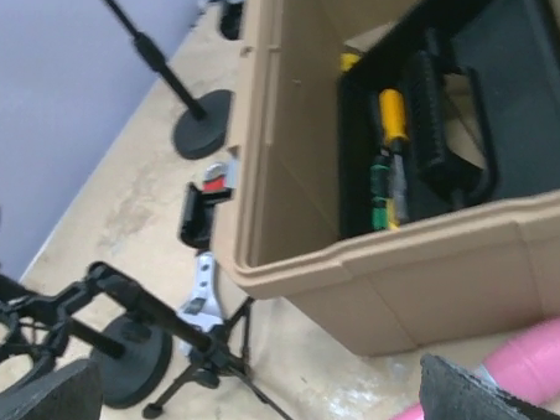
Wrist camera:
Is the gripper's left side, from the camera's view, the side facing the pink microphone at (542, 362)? No.
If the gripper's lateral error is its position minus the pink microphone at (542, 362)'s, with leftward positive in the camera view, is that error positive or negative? Positive.
